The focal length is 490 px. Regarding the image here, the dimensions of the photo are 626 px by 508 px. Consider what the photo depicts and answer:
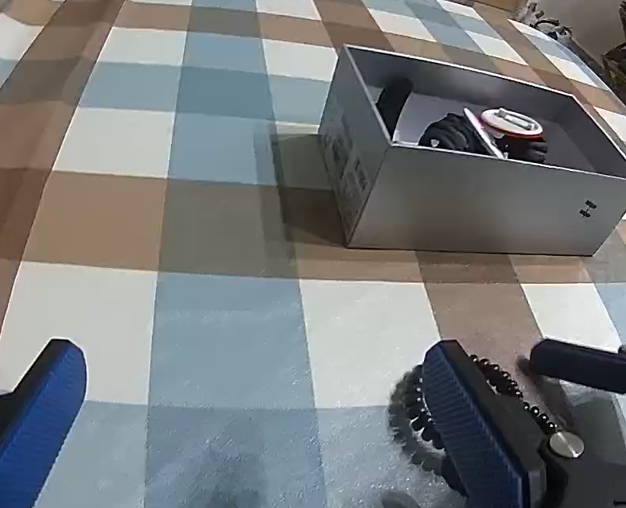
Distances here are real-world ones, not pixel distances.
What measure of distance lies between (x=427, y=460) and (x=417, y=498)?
0.055ft

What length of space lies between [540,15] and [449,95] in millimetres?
2214

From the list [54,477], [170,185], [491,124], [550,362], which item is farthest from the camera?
[491,124]

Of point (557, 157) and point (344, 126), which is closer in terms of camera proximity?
point (344, 126)

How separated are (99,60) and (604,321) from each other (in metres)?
0.379

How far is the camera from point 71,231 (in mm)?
208

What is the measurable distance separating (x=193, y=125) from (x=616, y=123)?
0.470 m

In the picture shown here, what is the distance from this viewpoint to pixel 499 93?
0.973 ft

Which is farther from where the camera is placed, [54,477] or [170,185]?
[170,185]

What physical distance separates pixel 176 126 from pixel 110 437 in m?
0.188

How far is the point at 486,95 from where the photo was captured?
11.69 inches

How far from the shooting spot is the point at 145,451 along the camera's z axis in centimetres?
15.5

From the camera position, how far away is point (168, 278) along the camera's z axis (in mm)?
206

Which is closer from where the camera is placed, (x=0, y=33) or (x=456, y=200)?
(x=456, y=200)

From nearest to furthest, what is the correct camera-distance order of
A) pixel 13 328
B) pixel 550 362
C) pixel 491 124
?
pixel 13 328 → pixel 550 362 → pixel 491 124

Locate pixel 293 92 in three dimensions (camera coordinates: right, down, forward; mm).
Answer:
(-12, -113, 333)

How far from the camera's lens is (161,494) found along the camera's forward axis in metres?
0.147

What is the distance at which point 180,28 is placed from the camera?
14.47 inches

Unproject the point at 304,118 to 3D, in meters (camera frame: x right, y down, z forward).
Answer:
(-0.005, -0.089, 0.313)

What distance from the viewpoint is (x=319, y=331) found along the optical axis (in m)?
0.208

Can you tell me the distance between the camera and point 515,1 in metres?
2.213

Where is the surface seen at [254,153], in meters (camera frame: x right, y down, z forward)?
(-0.033, -0.057, 0.276)

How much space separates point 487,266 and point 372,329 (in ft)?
0.287
